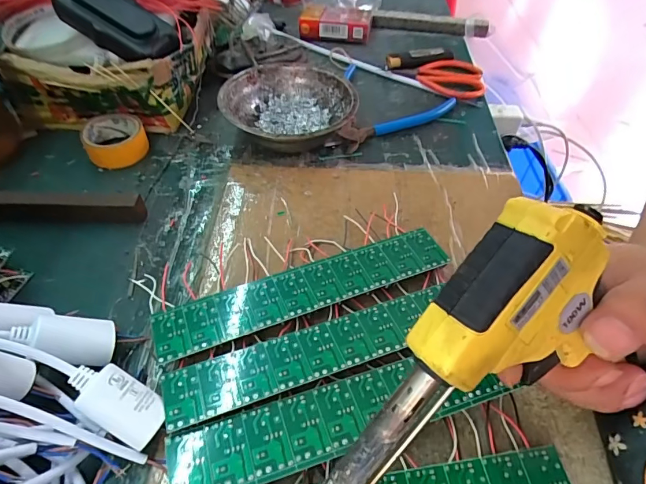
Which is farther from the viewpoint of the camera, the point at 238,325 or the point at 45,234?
the point at 45,234

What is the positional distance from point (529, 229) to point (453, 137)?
0.288 meters

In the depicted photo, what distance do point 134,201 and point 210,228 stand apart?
0.062 m

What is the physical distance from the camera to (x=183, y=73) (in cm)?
40.7

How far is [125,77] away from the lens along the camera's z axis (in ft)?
1.221

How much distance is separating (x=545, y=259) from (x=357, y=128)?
28.7 centimetres

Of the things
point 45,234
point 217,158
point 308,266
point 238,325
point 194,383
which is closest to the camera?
point 194,383

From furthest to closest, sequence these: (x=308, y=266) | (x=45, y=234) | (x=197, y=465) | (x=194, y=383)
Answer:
(x=45, y=234) → (x=308, y=266) → (x=194, y=383) → (x=197, y=465)

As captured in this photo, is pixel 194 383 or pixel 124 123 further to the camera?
pixel 124 123

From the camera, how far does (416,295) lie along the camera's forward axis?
28.6 centimetres

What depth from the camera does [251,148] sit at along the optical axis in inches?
16.01

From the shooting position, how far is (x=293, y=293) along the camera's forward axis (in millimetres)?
283

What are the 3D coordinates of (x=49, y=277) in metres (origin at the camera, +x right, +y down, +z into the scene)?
(-0.201, 0.026, 0.313)

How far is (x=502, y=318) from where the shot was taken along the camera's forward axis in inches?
6.40

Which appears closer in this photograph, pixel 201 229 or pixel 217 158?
pixel 201 229

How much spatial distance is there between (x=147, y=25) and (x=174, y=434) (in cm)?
34.2

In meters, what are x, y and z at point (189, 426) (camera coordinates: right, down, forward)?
(-0.070, 0.097, 0.223)

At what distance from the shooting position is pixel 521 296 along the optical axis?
16.3 centimetres

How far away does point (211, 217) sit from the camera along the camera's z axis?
1.148 feet

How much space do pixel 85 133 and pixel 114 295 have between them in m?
0.173

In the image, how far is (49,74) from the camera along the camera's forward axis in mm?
375

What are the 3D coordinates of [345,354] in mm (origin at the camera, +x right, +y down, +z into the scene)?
(14, 67, 253)

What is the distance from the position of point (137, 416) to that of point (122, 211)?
174mm
